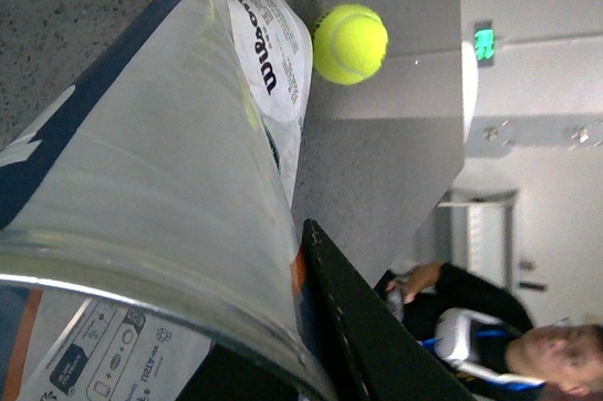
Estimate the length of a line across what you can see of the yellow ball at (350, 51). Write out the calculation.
Real span ≈ 6.5 cm
Opposite edges: (350, 4), (350, 84)
Span in pixels = 84 - 4 = 80 px
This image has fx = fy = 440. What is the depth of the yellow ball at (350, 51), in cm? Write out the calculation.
Distance = focal length * real span / span in pixels = 440 * 6.5 / 80 = 35.8 cm
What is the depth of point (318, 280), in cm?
7.8
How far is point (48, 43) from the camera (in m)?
0.192
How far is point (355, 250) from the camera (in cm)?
50.7
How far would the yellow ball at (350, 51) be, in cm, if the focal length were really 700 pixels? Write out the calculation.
Distance = focal length * real span / span in pixels = 700 * 6.5 / 80 = 56.9 cm
